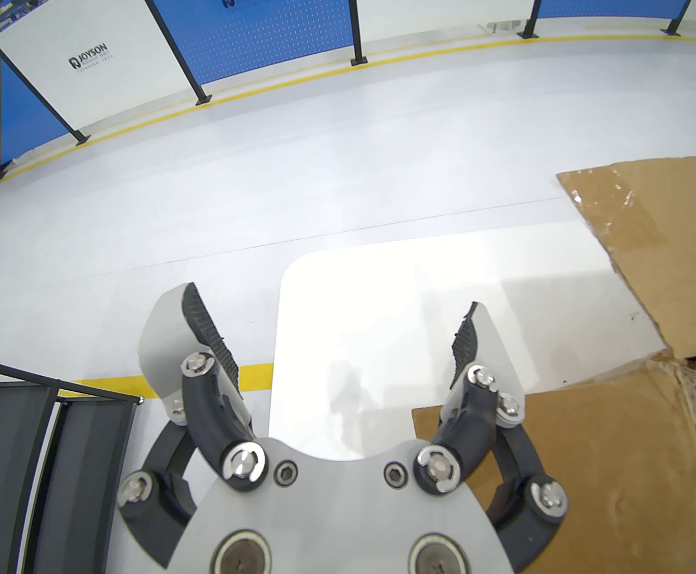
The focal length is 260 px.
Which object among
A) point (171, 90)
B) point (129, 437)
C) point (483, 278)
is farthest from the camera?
point (171, 90)

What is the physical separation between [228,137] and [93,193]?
43.87 inches

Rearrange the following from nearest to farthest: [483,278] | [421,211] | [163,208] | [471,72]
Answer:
[483,278] < [421,211] < [163,208] < [471,72]

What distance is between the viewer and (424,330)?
0.935 feet

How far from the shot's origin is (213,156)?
1801 mm

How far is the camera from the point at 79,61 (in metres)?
1.92

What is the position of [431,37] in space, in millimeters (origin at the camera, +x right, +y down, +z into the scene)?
(800, -2186, 2077)

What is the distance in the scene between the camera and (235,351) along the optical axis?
1056mm

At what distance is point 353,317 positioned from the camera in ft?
1.00

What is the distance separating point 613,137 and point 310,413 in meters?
2.19

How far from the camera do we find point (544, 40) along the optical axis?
6.512 ft

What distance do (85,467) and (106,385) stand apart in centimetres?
33.5

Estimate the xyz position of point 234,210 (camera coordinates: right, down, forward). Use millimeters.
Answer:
(-591, -478, 1477)

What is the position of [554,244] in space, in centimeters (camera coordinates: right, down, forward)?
(26.9, -6.1, 31.1)

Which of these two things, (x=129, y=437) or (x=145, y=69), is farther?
(x=145, y=69)

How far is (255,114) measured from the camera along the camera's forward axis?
2009 mm

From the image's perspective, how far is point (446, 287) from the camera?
30.6 centimetres

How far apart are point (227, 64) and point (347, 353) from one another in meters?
2.90

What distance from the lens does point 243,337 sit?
107.7cm

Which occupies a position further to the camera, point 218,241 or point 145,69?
point 145,69

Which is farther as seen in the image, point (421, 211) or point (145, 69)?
point (145, 69)

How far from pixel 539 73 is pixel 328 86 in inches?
62.41

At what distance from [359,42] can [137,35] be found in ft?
5.90
